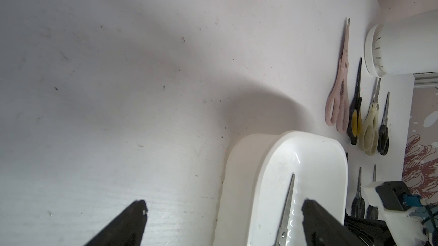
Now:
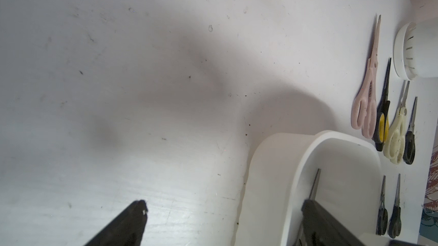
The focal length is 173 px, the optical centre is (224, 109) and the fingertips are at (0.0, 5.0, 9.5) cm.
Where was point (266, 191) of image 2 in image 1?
[237, 189]
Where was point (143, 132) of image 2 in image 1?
[120, 141]
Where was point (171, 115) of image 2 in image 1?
[147, 124]
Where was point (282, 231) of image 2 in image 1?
[249, 227]
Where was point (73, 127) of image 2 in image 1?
[51, 140]
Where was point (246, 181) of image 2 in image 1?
[223, 180]
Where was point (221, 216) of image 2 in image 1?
[201, 214]
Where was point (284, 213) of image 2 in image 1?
[250, 209]
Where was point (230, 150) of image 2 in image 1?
[206, 152]
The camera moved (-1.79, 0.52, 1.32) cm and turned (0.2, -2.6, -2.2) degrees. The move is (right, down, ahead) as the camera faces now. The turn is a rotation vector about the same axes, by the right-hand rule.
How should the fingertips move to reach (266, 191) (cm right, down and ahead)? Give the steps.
In image 1: (237, 189)
Lens distortion: small
With the camera's turn undone = (237, 189) rotated by (-0.2, 2.6, 2.2) degrees = (242, 191)
Shift in x = 242 - 266 = -24 px
Pixels from centre = 242 - 224 = 18 px
Depth = (focal length * move right - pixels from centre * move ahead) / shift = (173 * (-1.79) - 18 * 1.32) / (-24) = (-309.67 - 23.76) / (-24) = -333.43 / (-24) = 13.9 cm
Right of the camera ~ 3.3 cm
Down from the camera ~ 6.2 cm
From the fingertips = (right, down, depth) - fingertips = (3.3, 6.2, 13.9) - (0.0, 5.0, 9.5) = (3.3, 1.2, 4.4) cm
Would the fingertips close on that exact spot? no
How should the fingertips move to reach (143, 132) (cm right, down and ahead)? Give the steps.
In image 1: (120, 141)
Lens distortion: small
With the camera's turn undone = (120, 141) rotated by (-0.2, 2.6, 2.2) degrees = (129, 137)
Shift in x = 129 - 143 = -14 px
Pixels from centre = 129 - 224 = -95 px
Depth = (focal length * move right - pixels from centre * move ahead) / shift = (173 * (-1.79) - (-95) * 1.32) / (-14) = (-309.67 - (-125.4)) / (-14) = -184.27 / (-14) = 13.2 cm
Right of the camera ~ -6.2 cm
Down from the camera ~ 1.6 cm
From the fingertips = (right, down, depth) - fingertips = (-6.2, 1.6, 13.2) - (0.0, 5.0, 9.5) = (-6.2, -3.4, 3.7) cm
Would the fingertips close on that exact spot? no
